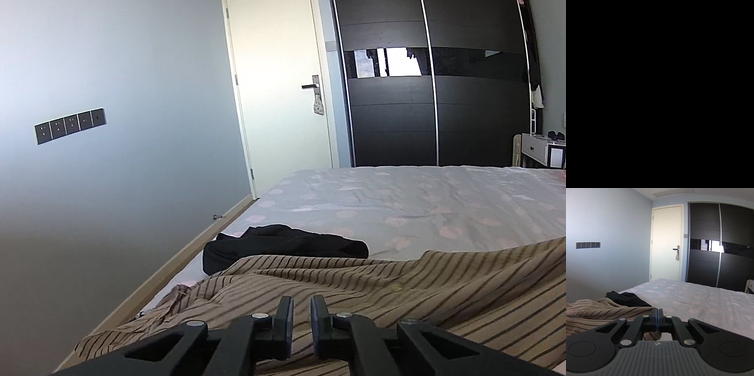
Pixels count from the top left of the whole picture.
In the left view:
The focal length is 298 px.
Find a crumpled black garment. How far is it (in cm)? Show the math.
Pixel: (278, 244)
Endpoints: (202, 254), (346, 238)
Apparent span = sqrt((346 - 202)^2 + (254 - 238)^2) = 145 px
Real span ≈ 35.3 cm
Depth = focal length * real span / apparent span = 298 * 35.3 / 145 = 72.5 cm
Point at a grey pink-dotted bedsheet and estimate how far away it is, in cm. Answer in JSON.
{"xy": [442, 191], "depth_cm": 110.6}
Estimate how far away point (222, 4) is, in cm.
193.1
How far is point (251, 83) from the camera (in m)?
2.245
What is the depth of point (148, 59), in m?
1.339
